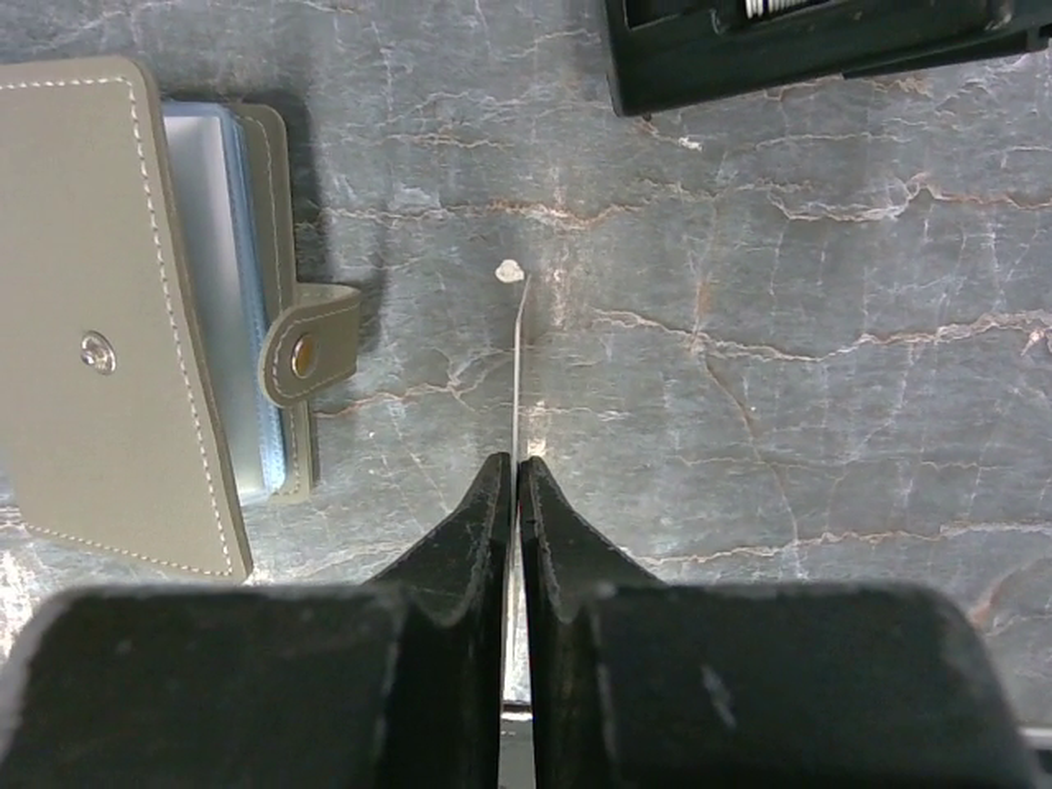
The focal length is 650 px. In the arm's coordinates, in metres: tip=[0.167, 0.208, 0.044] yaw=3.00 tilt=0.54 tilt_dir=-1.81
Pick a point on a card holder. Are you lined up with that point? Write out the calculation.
Card holder: pixel (115, 444)
Spot straight below the gripper: (506, 414)
Error right in the picture ≈ -0.084 m
Error up in the picture ≈ 0.013 m, ignoring height (the point only appears below the landing spot because of the viewpoint)
Picture right, in the arm's axes = (cos(yaw), sin(yaw)) = (cos(3.00), sin(3.00)) = (-0.990, 0.141)
Picture up, in the arm's axes = (-sin(yaw), cos(yaw)) = (-0.141, -0.990)
Move = error right · picture right + error up · picture up = -0.084 · (-0.990, 0.141) + 0.013 · (-0.141, -0.990) = (0.081, -0.025) m
New position = tip + move = (0.167, 0.208) + (0.081, -0.025) = (0.248, 0.183) m
Length of the move = √(0.081² + (-0.025)²) = 0.085 m
Lined up (within 0.02 m)? 0.085 ≥ 0.02, so no
